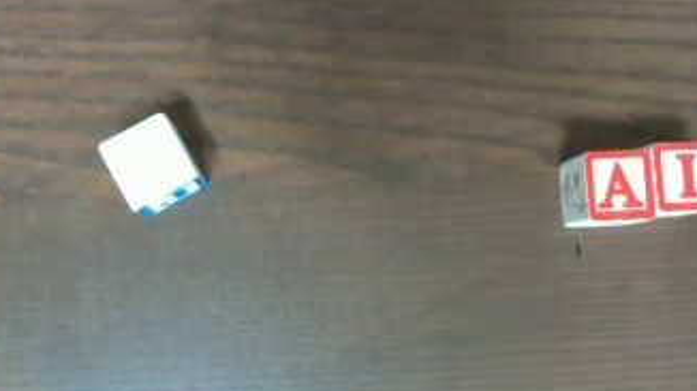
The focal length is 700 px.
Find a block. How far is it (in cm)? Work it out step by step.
Pixel: (146, 157)
Edges: (130, 128), (173, 204)
Apparent span = sqrt((173 - 130)^2 + (204 - 128)^2) = 87 px
Physical span ≈ 3.5 cm
Distance from the camera = focal length * physical span / apparent span = 700 * 3.5 / 87 = 28.2 cm
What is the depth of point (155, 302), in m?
0.302
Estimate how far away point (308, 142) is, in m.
0.313
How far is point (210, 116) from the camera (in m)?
0.310
